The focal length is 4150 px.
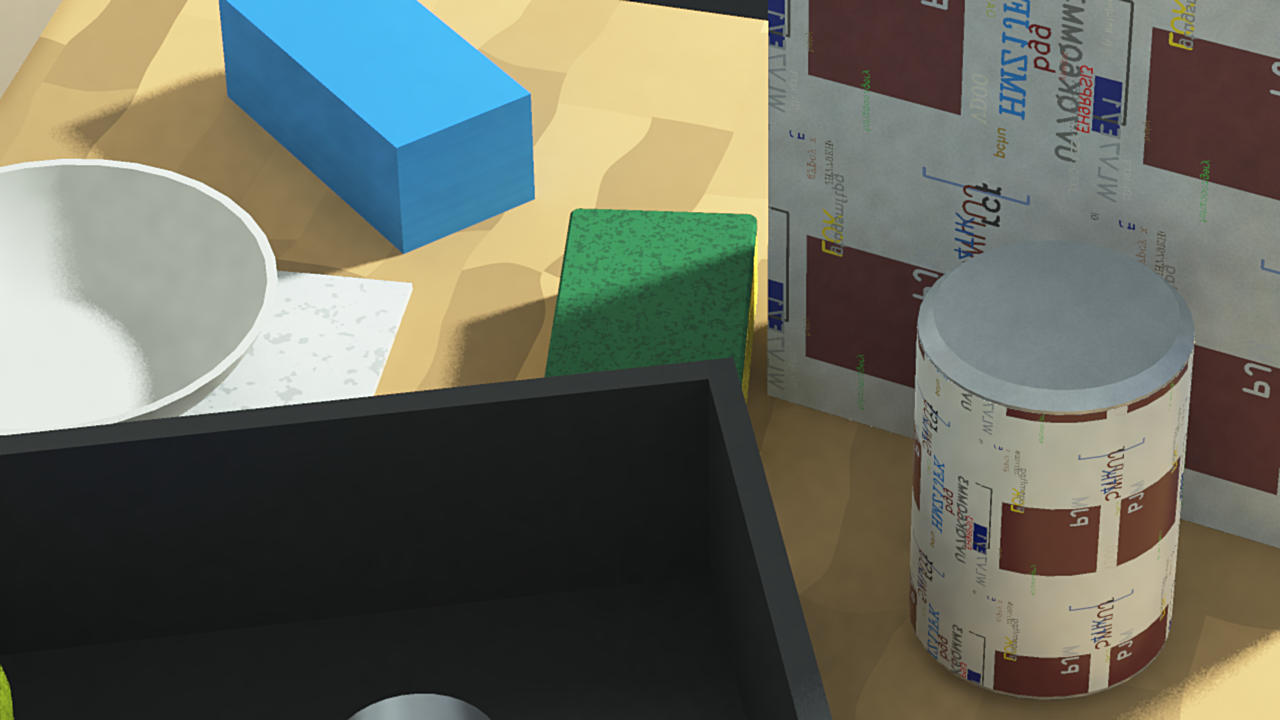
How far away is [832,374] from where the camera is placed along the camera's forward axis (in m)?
1.241

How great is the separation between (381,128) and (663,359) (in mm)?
139

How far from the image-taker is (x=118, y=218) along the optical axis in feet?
4.258

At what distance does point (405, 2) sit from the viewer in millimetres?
1359

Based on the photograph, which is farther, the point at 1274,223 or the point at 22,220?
the point at 22,220

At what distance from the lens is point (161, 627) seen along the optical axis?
3.842 ft

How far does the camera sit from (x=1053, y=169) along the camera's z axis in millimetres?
1158

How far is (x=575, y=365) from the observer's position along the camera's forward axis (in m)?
1.222

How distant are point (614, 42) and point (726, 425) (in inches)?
12.28

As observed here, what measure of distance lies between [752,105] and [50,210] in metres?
0.240

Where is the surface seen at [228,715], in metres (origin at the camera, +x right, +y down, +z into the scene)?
(-0.114, 0.098, 1.147)

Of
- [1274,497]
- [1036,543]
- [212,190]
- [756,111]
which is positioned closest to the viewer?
[1036,543]

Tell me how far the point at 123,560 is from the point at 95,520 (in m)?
0.017

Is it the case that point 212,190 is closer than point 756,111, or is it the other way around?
point 212,190

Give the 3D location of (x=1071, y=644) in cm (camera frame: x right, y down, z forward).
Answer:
(11.8, 7.8, 113.3)

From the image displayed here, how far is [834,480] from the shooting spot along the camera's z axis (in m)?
1.227

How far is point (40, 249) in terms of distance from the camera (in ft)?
4.258
